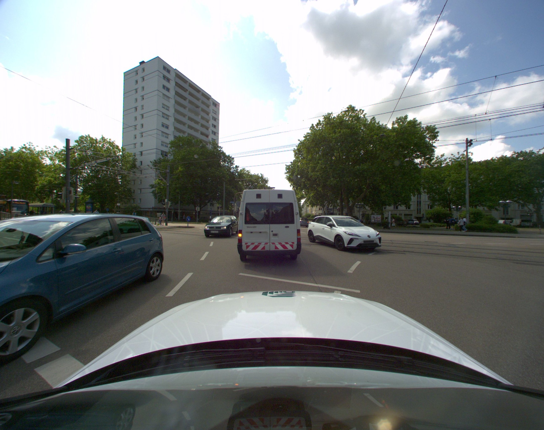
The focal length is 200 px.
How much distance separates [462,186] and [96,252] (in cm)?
7259

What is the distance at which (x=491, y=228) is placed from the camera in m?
23.9

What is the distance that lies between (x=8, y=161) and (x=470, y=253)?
271 feet

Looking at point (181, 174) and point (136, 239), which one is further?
point (181, 174)

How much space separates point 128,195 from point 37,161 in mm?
22091

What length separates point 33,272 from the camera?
7.91 ft

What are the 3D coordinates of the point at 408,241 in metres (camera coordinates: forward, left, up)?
(12.60, -8.23, -1.68)

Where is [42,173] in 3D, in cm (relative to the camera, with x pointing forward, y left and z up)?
(5141, 5882, 1008)

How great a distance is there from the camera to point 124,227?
3.99m

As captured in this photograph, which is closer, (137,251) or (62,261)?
(62,261)

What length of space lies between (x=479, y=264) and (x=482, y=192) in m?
57.2

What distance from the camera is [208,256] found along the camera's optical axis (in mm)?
7418

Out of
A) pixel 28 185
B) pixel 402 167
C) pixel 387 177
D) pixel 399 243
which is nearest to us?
pixel 399 243

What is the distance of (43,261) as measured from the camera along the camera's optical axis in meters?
2.56

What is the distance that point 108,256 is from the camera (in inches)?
133

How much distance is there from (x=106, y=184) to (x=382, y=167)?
61088 millimetres

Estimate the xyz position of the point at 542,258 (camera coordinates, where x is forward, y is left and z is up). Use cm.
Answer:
(743, -971, -160)

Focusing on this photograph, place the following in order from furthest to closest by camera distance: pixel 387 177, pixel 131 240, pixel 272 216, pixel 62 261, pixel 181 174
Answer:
1. pixel 181 174
2. pixel 387 177
3. pixel 272 216
4. pixel 131 240
5. pixel 62 261

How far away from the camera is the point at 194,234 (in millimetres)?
15202

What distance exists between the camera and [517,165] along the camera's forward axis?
4265cm

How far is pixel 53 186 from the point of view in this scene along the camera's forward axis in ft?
164

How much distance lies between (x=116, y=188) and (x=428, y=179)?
79005mm

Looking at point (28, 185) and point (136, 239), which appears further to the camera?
point (28, 185)
